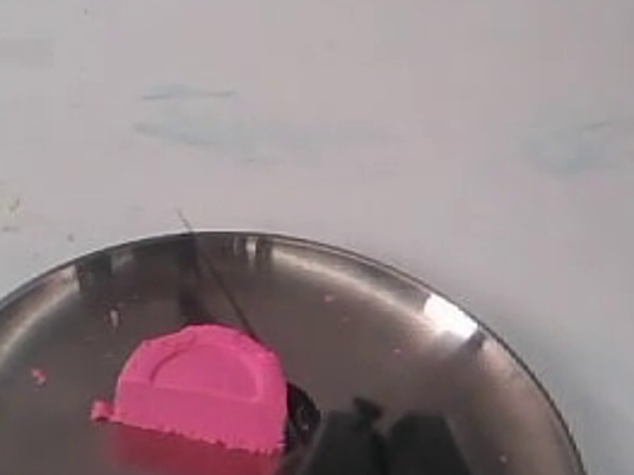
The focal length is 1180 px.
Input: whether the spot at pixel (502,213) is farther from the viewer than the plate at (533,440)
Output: Yes
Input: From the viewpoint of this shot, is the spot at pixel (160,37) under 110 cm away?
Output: Yes
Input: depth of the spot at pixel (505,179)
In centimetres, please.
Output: About 67 cm
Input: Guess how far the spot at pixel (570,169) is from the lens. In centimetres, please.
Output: About 69 cm
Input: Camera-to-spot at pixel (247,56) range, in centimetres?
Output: About 72 cm
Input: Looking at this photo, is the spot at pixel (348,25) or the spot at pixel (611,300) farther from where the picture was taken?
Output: The spot at pixel (348,25)
